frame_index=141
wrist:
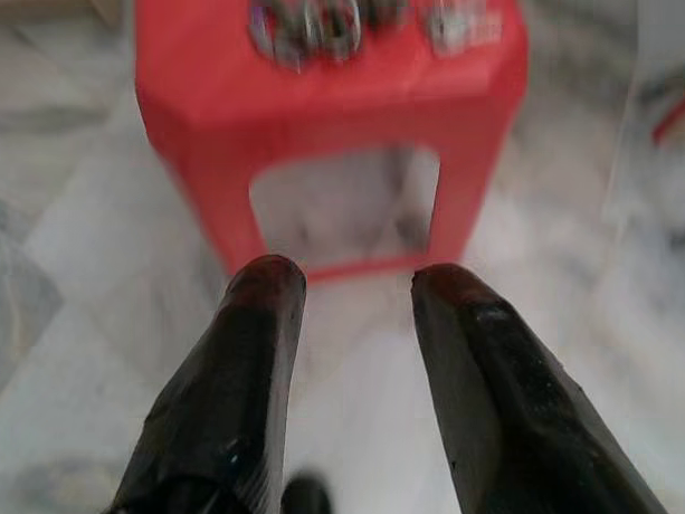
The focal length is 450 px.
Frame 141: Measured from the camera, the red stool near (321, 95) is 297mm away.
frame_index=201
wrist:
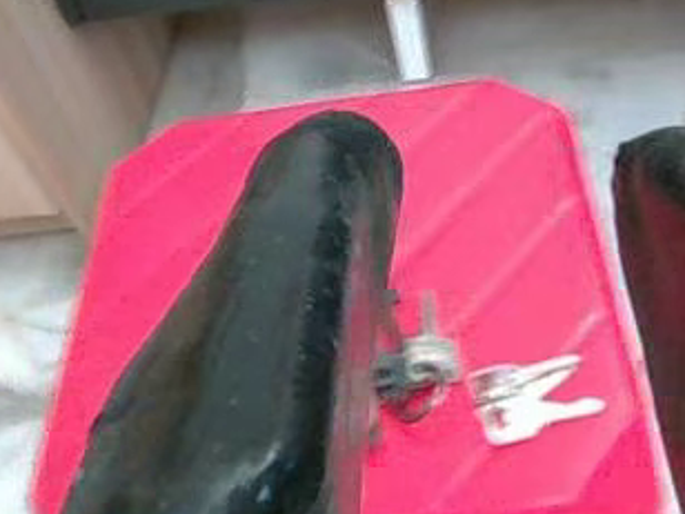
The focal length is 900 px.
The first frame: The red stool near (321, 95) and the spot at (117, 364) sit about 587mm from each other.
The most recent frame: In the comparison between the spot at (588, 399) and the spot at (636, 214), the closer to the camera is the spot at (636, 214).
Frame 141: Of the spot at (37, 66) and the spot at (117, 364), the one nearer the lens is the spot at (117, 364).
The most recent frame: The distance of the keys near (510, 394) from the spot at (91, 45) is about 843mm.
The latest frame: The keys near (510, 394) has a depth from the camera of 382mm.
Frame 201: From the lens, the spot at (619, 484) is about 359mm away.
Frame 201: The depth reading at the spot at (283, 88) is 1242mm.
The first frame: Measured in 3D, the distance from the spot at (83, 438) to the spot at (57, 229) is 353mm.
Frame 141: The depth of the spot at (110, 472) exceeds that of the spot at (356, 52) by 354mm.
